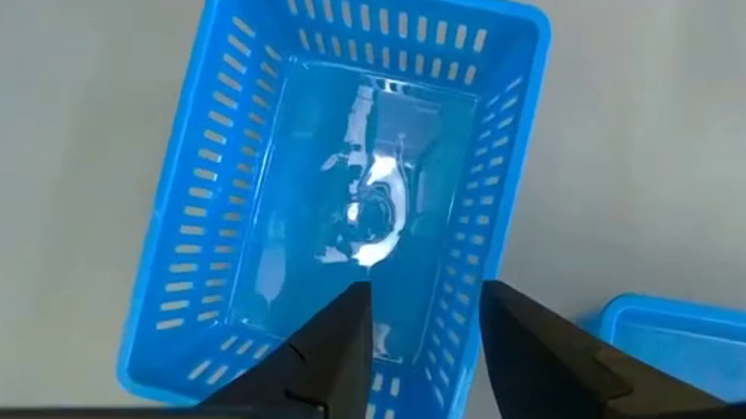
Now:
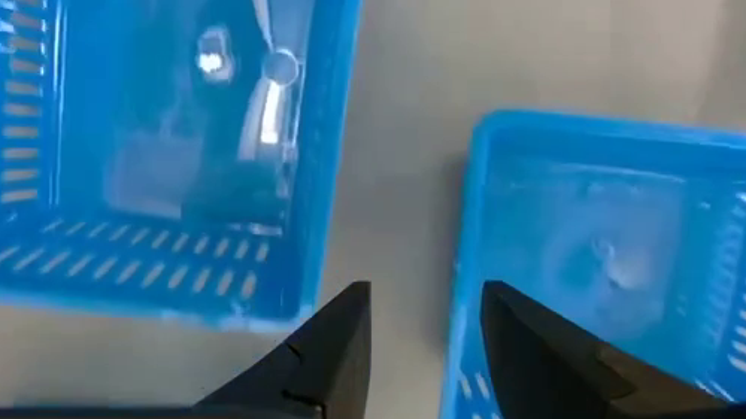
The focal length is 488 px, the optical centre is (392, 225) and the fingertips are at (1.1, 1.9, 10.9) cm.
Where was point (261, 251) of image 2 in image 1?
[394, 385]
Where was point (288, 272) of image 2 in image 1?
[422, 411]
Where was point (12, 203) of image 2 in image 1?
[202, 321]
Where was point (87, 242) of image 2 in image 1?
[249, 361]
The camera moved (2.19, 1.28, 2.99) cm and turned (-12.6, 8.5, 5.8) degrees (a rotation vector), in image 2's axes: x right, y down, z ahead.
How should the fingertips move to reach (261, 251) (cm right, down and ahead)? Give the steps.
Match in image 1: (394, 385)
Lens distortion: small
Without the rotation = (394, 385) rotated by (12.6, -8.5, -5.8) degrees = (333, 276)
Parallax in x = 333 - 261 = 72 px
Pixels from centre = 333 - 392 = -59 px
Depth = (focal length × move right - pixels from centre × move ahead) / parallax = (488 × 2.19 - (-59) × 2.99) / 72 = (1068.72 - (-176.41)) / 72 = 1245.13 / 72 = 17.3 cm
Right of the camera = (x - centre x) × depth / focal length = (261 - 392) × 17.3 / 488 = -4.6 cm
Down from the camera = (y - centre y) × depth / focal length = (251 - 225) × 17.3 / 488 = 0.9 cm
From the fingertips = (right, down, depth) - fingertips = (-4.6, 0.9, 17.3) - (1.1, 1.9, 10.9) = (-5.7, -1.0, 6.4) cm
Between the fingers? no
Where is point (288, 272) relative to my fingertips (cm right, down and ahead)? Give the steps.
Match in image 1: (422, 411)
Lens distortion: small
Without the rotation = (422, 411) rotated by (12.6, -8.5, -5.8) degrees = (362, 296)
Parallax in x = 362 - 288 = 74 px
Pixels from centre = 362 - 392 = -30 px
Depth = (focal length × move right - pixels from centre × move ahead) / parallax = (488 × 2.19 - (-30) × 2.99) / 74 = (1068.72 - (-89.7)) / 74 = 1158.42 / 74 = 15.7 cm
Right of the camera = (x - centre x) × depth / focal length = (288 - 392) × 15.7 / 488 = -3.3 cm
Down from the camera = (y - centre y) × depth / focal length = (272 - 225) × 15.7 / 488 = 1.5 cm
From the fingertips = (right, down, depth) - fingertips = (-3.3, 1.5, 15.7) - (1.1, 1.9, 10.9) = (-4.4, -0.4, 4.8) cm
Between the fingers? no
